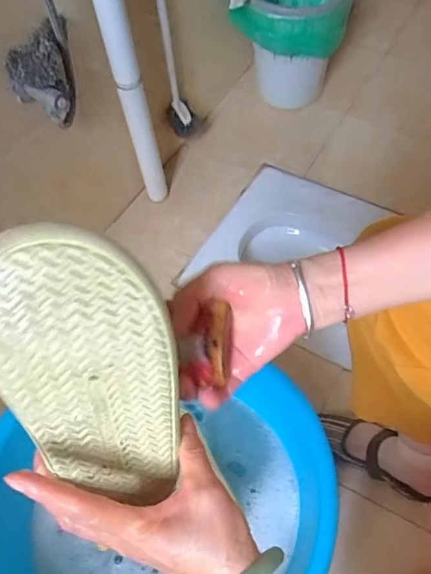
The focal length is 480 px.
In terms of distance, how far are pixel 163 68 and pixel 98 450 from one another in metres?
0.941

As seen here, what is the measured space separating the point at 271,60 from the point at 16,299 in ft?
3.650

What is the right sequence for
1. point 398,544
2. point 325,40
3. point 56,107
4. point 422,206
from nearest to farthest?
point 398,544 < point 56,107 < point 325,40 < point 422,206

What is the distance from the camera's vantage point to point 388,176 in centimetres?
130.0

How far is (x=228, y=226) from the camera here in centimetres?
112.9

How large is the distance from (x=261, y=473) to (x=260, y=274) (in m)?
0.486

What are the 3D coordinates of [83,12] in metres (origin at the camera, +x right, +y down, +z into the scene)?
(-0.205, -0.429, 0.846)

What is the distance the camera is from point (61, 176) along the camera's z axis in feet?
2.989

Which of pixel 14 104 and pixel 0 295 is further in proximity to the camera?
pixel 14 104

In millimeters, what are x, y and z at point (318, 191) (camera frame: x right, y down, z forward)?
(247, -221, 1145)

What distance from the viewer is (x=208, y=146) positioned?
1.244m

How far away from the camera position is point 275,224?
114.3 centimetres

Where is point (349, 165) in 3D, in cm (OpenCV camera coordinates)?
(35.9, -31.4, 127.8)

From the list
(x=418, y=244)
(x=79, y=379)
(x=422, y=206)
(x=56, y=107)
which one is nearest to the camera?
(x=79, y=379)

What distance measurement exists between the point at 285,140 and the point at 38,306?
3.660 feet

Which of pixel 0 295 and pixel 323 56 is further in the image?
pixel 323 56

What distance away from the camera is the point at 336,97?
1.411 metres

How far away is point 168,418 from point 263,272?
0.130 m

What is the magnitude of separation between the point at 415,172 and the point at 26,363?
4.159ft

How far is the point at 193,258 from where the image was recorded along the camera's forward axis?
1082 millimetres

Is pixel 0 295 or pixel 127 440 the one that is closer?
pixel 0 295

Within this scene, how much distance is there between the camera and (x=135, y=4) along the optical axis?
94.8 cm

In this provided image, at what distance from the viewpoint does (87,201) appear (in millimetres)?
968
